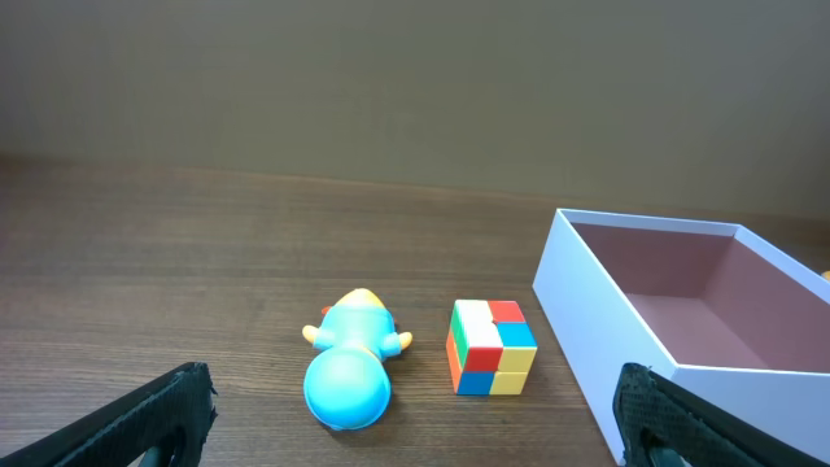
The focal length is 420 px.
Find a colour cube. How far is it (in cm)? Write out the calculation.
Pixel: (490, 343)
Edge pixels: (491, 301), (491, 393)
Apparent size = 393 - 301 = 92 px
Physical size ≈ 6.6 cm
Depth = focal length * physical size / apparent size = 420 * 6.6 / 92 = 30.1 cm
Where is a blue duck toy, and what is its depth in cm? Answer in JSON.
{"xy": [346, 388], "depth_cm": 24.7}
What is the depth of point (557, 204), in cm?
62.8
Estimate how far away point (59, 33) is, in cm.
50.6
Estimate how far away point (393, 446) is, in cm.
26.3
